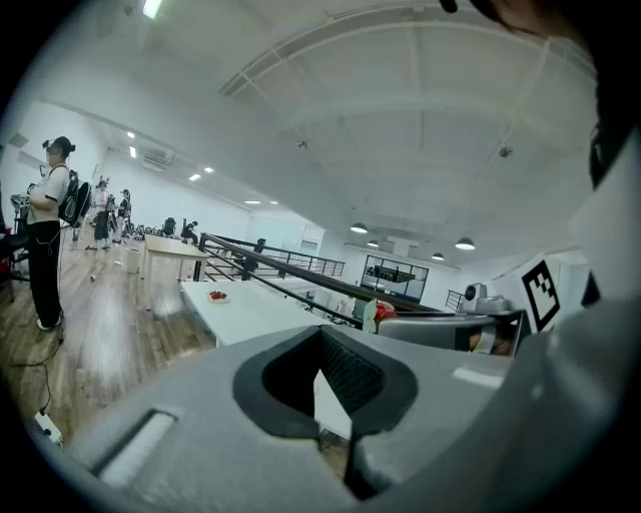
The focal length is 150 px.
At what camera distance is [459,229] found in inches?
182.81

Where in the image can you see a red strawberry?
(379, 313)

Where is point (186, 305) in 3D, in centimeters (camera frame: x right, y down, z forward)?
(-194.1, 75.3, 173.6)

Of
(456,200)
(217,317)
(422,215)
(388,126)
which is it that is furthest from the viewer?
(422,215)

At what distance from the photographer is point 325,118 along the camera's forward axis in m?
2.511

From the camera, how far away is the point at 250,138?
242.3 centimetres

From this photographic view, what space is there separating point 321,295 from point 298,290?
13.665 feet

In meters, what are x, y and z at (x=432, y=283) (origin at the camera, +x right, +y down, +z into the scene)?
(5.887, 1.530, 6.767)

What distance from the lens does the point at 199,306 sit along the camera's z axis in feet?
2.148

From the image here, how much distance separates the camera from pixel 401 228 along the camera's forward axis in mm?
6495

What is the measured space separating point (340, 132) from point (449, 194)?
3449mm

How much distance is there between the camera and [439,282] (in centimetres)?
661.2

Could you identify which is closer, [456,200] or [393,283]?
[456,200]

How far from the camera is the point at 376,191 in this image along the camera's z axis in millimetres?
4638

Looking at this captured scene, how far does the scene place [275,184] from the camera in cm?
340.2

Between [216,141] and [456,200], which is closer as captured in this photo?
[216,141]

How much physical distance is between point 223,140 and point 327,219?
437.3cm

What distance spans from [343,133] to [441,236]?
6024 millimetres
